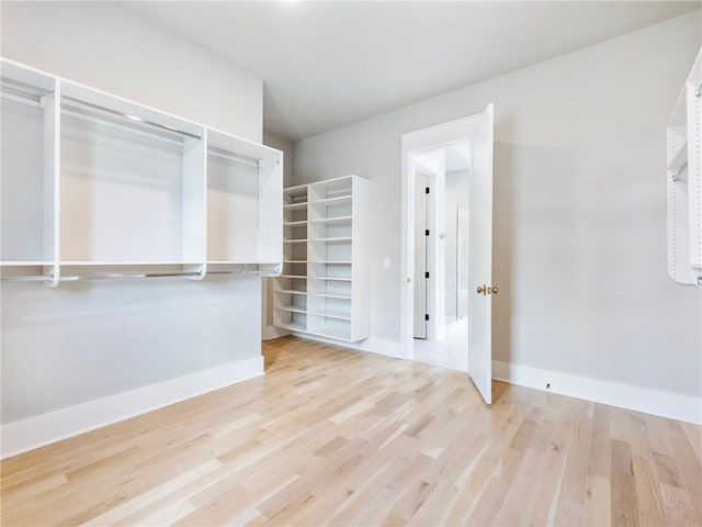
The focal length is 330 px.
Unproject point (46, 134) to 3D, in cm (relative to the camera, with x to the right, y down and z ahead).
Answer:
(-170, -72, 185)

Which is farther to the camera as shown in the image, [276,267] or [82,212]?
[276,267]

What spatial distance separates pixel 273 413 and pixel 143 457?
78 cm

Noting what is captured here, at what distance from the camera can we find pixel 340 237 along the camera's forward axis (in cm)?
413

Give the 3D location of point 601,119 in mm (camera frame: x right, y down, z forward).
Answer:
(1928, -1110, 2539)

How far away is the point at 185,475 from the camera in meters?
1.63

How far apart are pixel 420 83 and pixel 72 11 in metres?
2.65

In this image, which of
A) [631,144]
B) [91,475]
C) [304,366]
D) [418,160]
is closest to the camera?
[91,475]

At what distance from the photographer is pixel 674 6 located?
2.18 metres

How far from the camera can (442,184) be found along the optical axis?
4984mm

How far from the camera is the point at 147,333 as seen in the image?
234 cm

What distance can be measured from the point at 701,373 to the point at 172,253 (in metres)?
3.76

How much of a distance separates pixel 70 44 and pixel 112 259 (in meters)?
1.33

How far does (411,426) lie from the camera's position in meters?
2.15

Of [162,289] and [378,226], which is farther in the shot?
[378,226]

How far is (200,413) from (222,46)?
2.81 m

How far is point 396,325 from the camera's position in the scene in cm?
373

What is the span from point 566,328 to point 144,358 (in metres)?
3.22

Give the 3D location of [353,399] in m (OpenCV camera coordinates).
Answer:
(0.02, 1.05, 2.56)

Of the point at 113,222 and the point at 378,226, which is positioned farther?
the point at 378,226

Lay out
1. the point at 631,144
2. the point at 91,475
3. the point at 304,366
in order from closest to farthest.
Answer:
the point at 91,475 < the point at 631,144 < the point at 304,366

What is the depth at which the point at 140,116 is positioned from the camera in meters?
2.13

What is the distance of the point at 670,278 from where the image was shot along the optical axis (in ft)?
7.50
